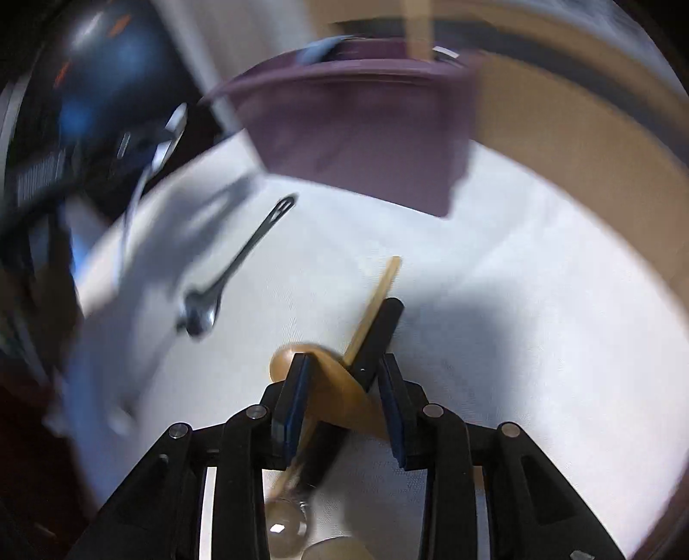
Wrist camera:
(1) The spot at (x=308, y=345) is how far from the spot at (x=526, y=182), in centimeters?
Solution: Roughly 19.1 centimeters
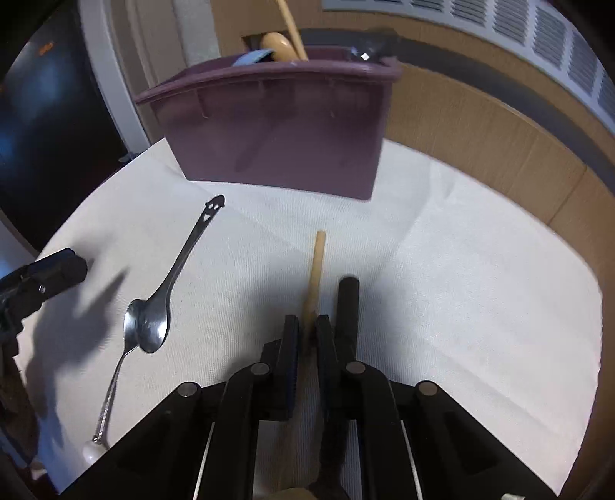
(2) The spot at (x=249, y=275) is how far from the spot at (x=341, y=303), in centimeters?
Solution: Roughly 5.9 centimeters
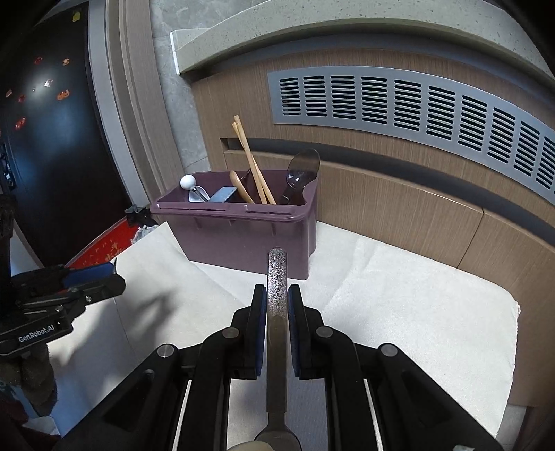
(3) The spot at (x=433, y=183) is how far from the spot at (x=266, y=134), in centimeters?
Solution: Roughly 24.6 centimeters
